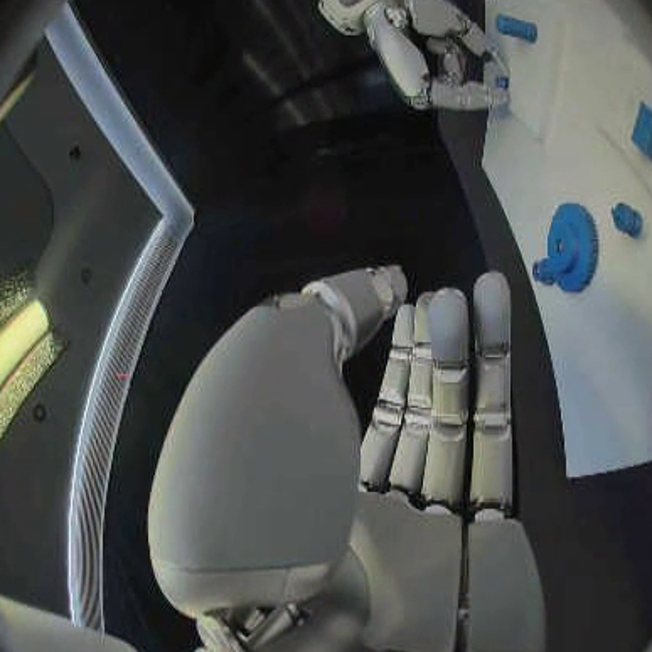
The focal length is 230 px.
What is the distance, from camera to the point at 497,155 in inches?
9.55

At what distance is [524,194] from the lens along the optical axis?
191 millimetres

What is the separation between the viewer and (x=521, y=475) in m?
0.212

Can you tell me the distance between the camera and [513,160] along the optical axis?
0.664ft

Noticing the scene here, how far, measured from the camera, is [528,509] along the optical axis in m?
0.180

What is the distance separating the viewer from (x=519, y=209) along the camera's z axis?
210 millimetres

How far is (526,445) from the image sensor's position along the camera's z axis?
0.211 metres

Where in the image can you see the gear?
(573, 245)

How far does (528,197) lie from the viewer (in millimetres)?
185
